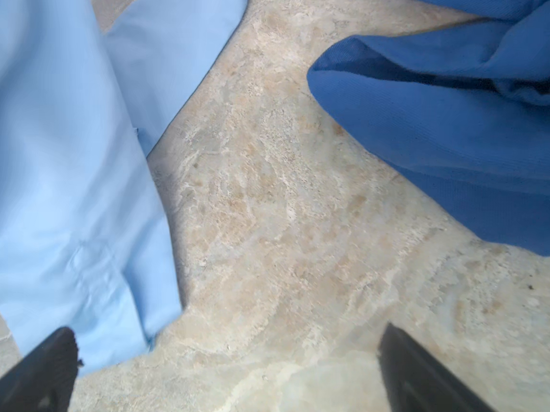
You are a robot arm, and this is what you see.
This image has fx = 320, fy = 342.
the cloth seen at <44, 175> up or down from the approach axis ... Down
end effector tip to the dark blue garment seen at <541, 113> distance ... 8.8 inches
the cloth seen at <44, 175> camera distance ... 9.3 inches
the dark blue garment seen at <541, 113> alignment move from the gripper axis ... Right by 7.4 inches; up by 1.0 inches
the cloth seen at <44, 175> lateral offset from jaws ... Left by 5.3 inches
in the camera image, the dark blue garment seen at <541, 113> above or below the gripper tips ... Above
